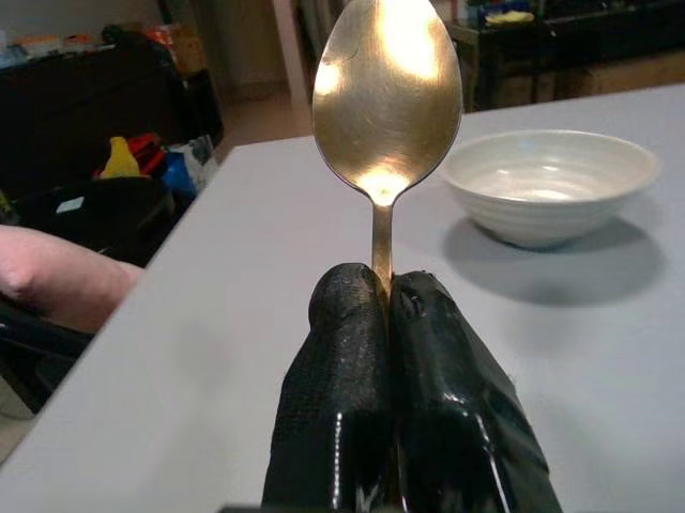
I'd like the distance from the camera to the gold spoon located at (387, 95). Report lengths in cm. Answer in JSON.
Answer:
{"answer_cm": 12}
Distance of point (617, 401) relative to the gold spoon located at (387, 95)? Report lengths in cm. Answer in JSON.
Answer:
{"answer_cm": 20}
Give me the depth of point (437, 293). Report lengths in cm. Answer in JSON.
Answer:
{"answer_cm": 8}
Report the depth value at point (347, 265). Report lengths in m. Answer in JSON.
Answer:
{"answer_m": 0.10}
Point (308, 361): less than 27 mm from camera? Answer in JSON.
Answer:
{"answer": false}
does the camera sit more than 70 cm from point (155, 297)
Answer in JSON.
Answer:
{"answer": false}
